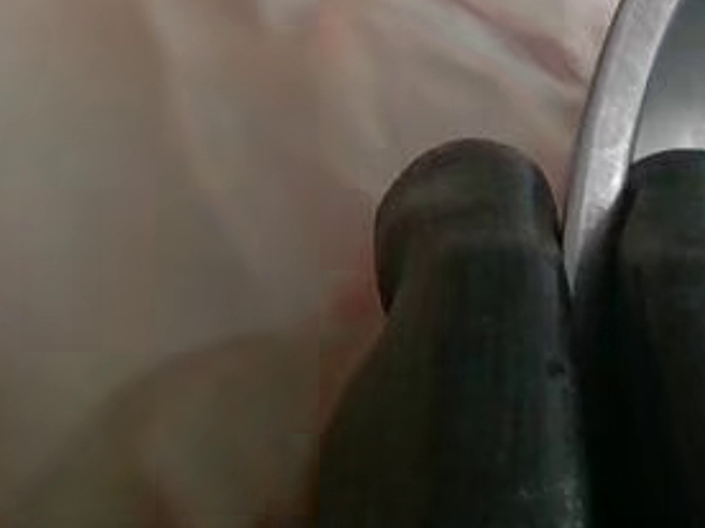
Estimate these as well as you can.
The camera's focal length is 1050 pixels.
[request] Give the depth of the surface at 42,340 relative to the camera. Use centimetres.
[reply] roughly 11.4 centimetres
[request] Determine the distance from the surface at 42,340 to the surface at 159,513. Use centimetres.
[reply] roughly 2.2 centimetres
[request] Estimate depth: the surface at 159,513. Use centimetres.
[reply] roughly 11.3 centimetres
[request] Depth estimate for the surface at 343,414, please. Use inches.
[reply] roughly 3.1 inches
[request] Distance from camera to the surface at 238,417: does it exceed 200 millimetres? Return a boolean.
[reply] false
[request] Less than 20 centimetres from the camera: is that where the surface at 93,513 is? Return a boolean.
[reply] true
